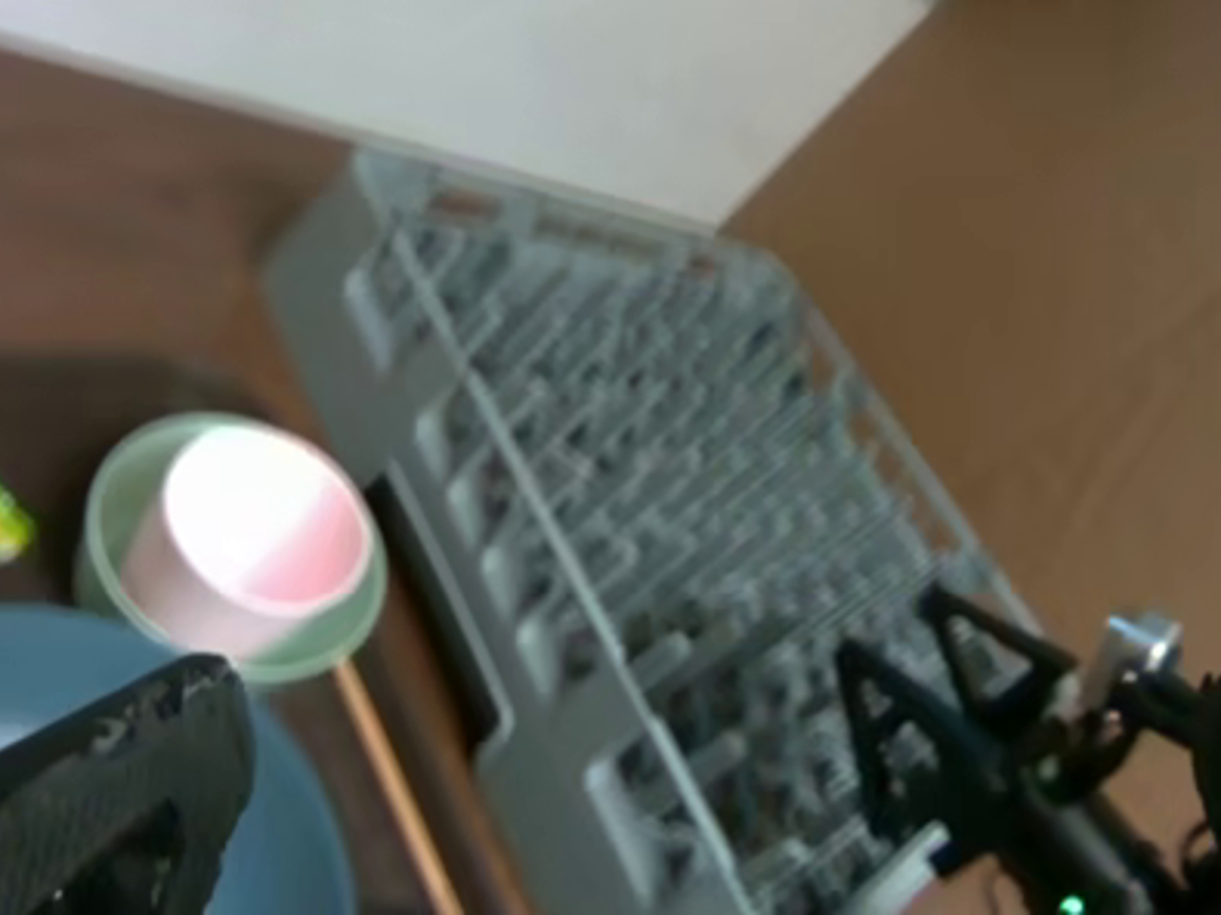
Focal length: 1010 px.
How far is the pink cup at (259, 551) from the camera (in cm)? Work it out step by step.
Physical span: about 7.2 cm
Edge pixels: (156, 499), (344, 594)
Span in the image = sqrt((344 - 156)^2 + (594 - 499)^2) = 211 px
Distance from the camera = focal length * physical span / span in the image = 1010 * 7.2 / 211 = 34.5 cm
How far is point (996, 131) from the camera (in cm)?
101.6
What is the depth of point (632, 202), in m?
1.041
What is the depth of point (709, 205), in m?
1.132
